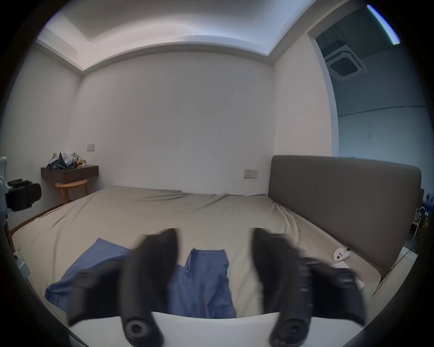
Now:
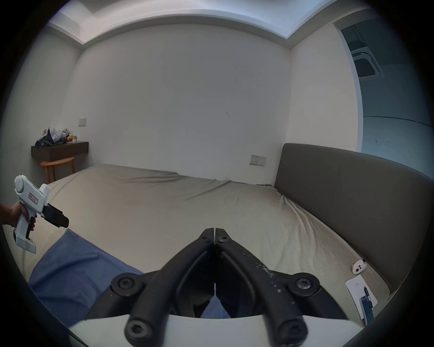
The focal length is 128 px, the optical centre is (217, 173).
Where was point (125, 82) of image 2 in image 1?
[128, 112]
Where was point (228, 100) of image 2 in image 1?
[220, 124]
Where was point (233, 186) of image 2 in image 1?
[230, 198]
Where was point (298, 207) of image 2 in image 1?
[287, 210]
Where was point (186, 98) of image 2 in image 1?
[183, 125]
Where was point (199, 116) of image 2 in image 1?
[196, 141]
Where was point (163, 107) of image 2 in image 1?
[165, 134]
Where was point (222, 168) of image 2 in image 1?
[219, 184]
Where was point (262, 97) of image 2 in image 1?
[249, 117]
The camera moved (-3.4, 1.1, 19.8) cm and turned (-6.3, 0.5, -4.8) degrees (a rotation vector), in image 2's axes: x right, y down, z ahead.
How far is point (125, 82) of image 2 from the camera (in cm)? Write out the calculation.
Match in image 1: (128, 112)
Lens distortion: too large to triangulate
Estimated depth ≈ 90.8 cm
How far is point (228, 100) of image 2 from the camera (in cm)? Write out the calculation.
Match in image 1: (220, 124)
Lens distortion: too large to triangulate
Estimated depth ≈ 110.7 cm
